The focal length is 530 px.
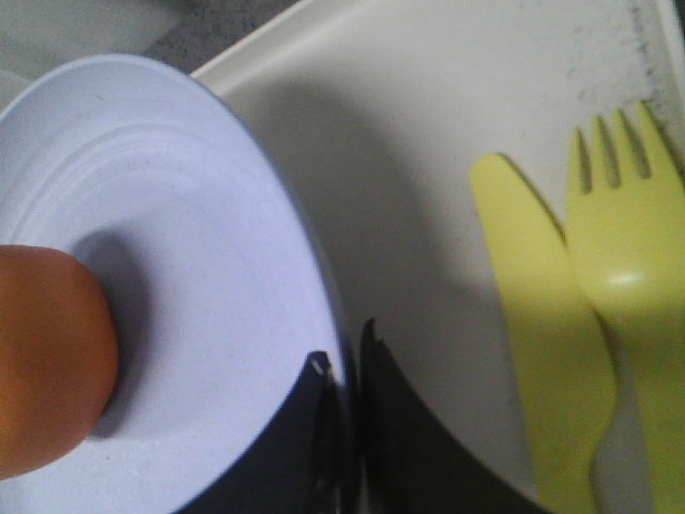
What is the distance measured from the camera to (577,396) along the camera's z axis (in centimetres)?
11.9

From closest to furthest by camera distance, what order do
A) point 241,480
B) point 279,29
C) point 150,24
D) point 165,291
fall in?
point 241,480
point 165,291
point 279,29
point 150,24

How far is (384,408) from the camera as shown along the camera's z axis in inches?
3.41

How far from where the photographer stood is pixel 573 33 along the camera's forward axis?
14.3 centimetres

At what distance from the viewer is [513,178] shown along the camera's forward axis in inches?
5.55

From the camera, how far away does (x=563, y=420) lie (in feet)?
0.39

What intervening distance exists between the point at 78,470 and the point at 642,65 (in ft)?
0.70

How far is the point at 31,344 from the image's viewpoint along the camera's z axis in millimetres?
151

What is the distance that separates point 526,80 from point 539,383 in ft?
0.27

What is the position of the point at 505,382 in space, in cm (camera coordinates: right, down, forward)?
(4.2, 3.5, 13.3)

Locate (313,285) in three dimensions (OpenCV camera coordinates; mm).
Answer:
(-5, 8, 105)

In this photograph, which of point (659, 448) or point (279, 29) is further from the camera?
point (279, 29)

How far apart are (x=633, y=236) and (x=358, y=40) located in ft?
0.40

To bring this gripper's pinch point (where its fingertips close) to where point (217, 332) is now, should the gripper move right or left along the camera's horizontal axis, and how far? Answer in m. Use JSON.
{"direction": "left", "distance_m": 0.038}

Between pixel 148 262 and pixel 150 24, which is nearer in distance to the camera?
pixel 148 262

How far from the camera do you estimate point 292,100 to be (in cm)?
21.2

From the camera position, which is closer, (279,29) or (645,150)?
(645,150)

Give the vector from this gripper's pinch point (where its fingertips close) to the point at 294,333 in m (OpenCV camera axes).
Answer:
(-0.014, -0.009, 0.019)

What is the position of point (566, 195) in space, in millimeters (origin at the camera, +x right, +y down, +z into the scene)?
(56, -12, 130)

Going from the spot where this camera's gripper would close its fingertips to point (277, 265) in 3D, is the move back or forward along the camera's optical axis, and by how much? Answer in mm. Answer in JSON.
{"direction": "forward", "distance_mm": 23}

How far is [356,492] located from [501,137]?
100mm

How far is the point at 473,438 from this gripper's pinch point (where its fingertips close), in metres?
0.04

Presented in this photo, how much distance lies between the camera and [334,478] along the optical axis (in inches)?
2.69

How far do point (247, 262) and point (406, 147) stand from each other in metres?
0.06

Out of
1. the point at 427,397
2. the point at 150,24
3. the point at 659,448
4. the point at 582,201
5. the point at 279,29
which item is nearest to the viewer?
the point at 659,448

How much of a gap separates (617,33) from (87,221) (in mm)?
180

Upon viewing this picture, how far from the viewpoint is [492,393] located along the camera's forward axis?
5.31 inches
